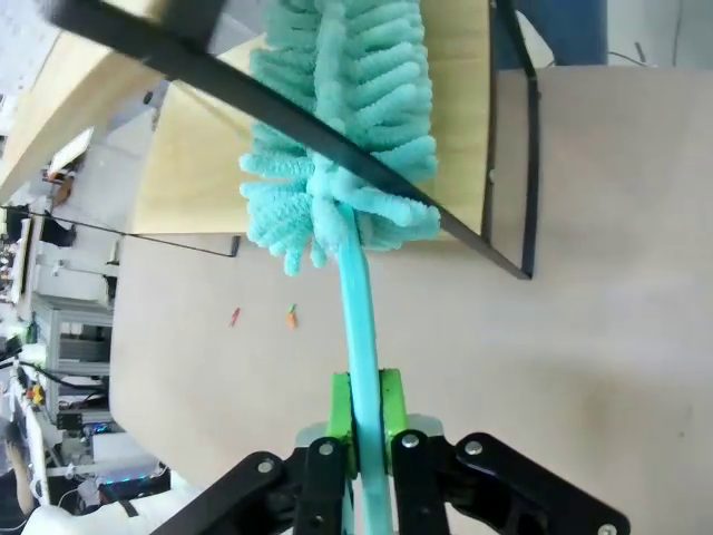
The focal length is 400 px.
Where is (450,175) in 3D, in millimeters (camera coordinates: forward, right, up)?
(211, 51, 54)

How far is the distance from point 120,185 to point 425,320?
333.5 centimetres

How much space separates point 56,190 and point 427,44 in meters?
5.712

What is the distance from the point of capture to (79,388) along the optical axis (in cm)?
182.7

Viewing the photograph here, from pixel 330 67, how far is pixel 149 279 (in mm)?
695

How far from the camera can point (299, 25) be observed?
0.134m

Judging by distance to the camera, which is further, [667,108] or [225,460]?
[225,460]

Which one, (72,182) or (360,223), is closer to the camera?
(360,223)

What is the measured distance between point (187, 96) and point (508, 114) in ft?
1.129

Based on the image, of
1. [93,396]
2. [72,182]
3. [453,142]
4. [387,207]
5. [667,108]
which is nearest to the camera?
[387,207]

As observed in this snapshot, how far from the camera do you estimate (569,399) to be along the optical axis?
0.982 ft

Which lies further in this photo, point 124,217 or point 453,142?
point 124,217

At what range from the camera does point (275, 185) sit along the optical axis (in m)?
0.139

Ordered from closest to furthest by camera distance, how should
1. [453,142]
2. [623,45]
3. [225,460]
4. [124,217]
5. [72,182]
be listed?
1. [453,142]
2. [225,460]
3. [623,45]
4. [124,217]
5. [72,182]

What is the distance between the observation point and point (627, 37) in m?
0.949

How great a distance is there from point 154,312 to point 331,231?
26.19 inches

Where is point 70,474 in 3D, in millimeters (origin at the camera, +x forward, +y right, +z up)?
(1540, -1504, -1043)

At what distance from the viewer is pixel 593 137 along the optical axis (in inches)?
12.18

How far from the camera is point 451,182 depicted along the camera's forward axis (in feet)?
0.689

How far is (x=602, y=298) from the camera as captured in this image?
11.63 inches

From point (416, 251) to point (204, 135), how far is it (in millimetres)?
240

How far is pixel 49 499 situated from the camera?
141.5cm

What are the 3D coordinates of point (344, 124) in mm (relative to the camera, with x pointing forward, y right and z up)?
(122, -4, 48)
